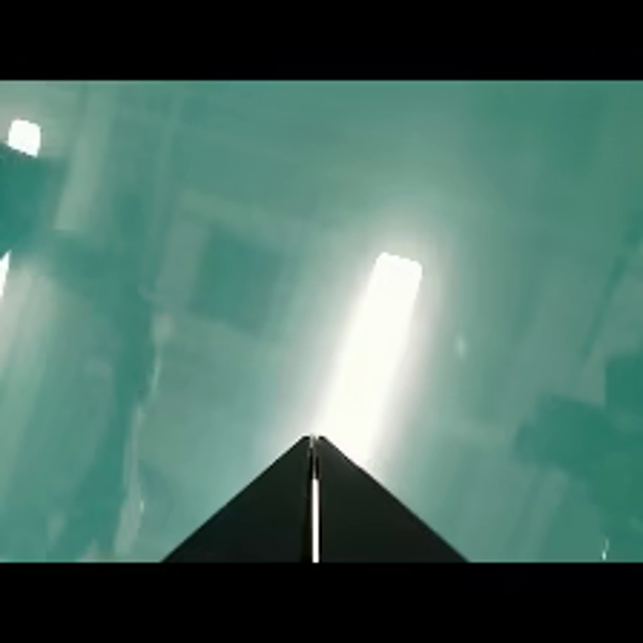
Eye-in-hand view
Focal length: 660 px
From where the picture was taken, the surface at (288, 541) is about 11 centimeters away.
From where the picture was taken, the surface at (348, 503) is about 13 centimeters away.
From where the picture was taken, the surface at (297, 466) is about 15 centimeters away.
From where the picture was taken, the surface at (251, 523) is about 12 centimeters away.
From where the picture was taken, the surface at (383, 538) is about 11 centimeters away.
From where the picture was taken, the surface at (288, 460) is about 15 centimeters away.
